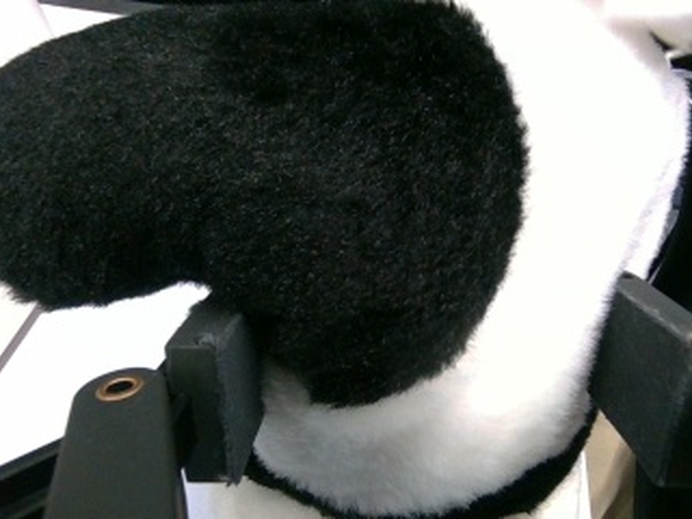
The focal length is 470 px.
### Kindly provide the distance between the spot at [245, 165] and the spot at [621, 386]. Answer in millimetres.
73 mm

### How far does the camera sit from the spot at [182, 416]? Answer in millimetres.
69 mm

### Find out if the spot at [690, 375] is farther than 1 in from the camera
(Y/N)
Y

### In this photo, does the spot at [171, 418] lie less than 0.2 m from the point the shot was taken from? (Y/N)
Y

